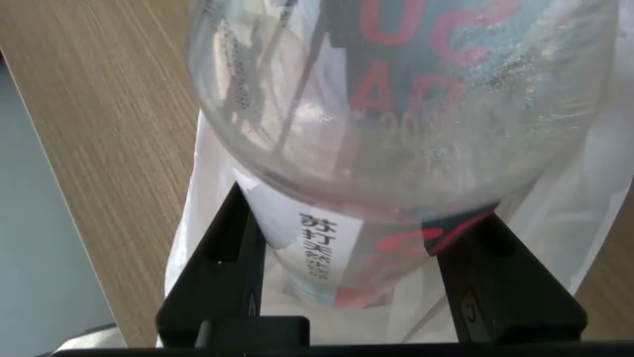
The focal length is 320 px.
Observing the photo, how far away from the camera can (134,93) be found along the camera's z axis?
0.957 feet

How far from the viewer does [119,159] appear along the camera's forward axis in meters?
0.27

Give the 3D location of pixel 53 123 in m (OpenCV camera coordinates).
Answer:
(-0.230, -0.047, 0.281)

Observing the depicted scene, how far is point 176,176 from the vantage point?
266 mm

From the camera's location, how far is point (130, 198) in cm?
25.9

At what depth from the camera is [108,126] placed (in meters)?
0.28

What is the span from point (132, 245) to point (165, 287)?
0.148 ft

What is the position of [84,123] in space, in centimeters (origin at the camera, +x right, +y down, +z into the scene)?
(-20.3, -4.7, 28.1)

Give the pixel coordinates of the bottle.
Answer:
[397,118]

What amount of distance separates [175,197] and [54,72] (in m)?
0.18

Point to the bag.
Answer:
(203, 214)

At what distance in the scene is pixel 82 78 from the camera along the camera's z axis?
11.69 inches

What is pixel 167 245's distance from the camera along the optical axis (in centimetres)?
24.7

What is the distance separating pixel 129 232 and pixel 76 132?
0.11 m

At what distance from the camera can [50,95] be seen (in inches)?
11.43
